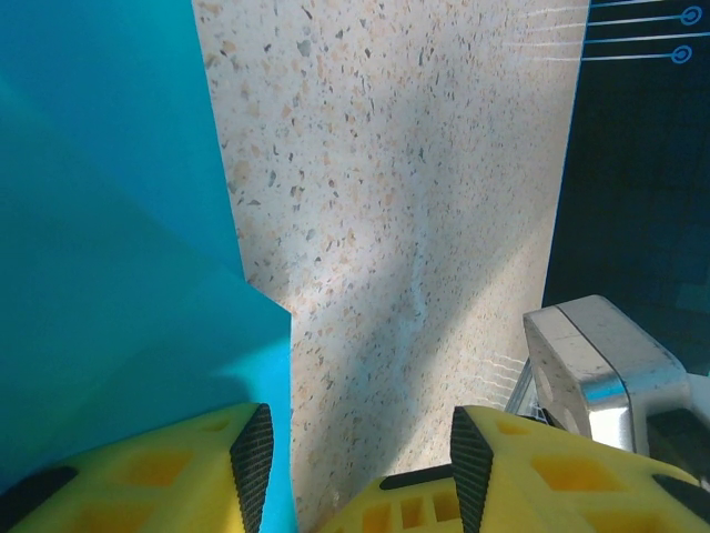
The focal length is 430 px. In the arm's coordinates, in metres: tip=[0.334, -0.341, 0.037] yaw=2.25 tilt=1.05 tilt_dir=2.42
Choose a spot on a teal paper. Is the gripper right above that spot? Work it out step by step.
Teal paper: pixel (137, 328)
Spot straight below the gripper: (271, 388)
Error right in the image ≈ -0.031 m
Error up in the image ≈ 0.030 m
Image right, in the arm's axes = (cos(yaw), sin(yaw)) = (cos(2.25), sin(2.25)) = (-0.628, 0.778)
Image up, in the arm's axes = (-sin(yaw), cos(yaw)) = (-0.778, -0.628)
Move = error right · image right + error up · image up = -0.031 · (-0.628, 0.778) + 0.030 · (-0.778, -0.628) = (-0.004, -0.043) m
Target = tip + move = (0.334, -0.341) + (-0.004, -0.043) = (0.330, -0.384) m
Length of the move = √((-0.004)² + (-0.043)²) = 0.043 m
Lined up (within 0.02 m)? 0.043 ≥ 0.02, so no
